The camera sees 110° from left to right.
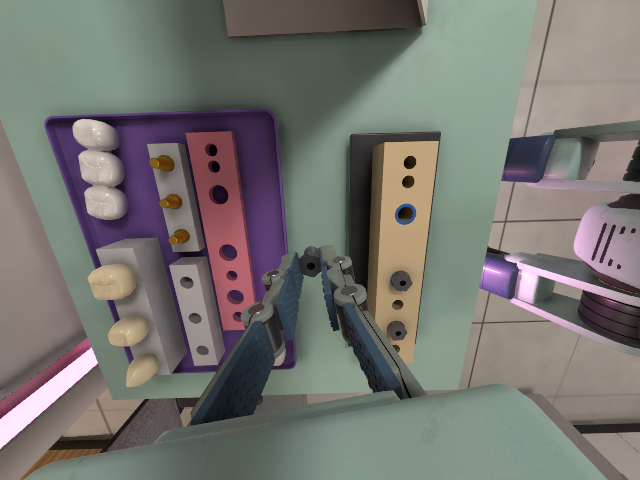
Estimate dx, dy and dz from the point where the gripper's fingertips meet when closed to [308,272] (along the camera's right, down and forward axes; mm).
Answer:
(-2, 1, 14)

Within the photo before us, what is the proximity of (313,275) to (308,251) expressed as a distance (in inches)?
0.79

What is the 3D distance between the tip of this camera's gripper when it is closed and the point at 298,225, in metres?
0.120

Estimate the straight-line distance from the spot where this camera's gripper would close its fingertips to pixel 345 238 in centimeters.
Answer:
12.6

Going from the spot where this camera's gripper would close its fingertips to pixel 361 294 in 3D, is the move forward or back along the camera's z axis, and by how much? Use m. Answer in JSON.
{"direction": "back", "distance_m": 0.064}

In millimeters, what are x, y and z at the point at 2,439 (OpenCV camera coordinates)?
(-363, 228, 256)

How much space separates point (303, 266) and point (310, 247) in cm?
2.8

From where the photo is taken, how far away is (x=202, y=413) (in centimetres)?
6.5

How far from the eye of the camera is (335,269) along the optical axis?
0.458ft

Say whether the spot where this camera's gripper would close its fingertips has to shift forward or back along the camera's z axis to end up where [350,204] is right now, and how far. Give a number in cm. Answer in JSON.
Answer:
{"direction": "forward", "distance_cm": 8.9}

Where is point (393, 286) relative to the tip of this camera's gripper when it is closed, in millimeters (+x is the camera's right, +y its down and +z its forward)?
(86, 25, 72)

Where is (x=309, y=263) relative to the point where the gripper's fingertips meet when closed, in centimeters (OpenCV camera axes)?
(-0.2, -0.5, 2.5)

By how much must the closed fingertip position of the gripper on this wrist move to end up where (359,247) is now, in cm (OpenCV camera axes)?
(5.5, -1.6, 10.4)

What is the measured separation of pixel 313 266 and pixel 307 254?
0.014 meters

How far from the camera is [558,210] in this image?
44.99 inches

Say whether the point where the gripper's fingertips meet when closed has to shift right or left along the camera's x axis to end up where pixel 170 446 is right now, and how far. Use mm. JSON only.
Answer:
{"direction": "left", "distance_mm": 20}

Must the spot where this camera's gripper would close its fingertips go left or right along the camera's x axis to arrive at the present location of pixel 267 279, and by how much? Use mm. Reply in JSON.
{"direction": "left", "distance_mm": 26}

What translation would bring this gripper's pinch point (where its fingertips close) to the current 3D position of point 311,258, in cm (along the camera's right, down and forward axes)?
(0.0, -1.0, 1.0)

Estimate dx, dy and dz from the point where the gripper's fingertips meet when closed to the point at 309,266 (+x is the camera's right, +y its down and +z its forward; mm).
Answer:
(-2, -3, 20)

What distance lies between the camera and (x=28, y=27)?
21.8 cm
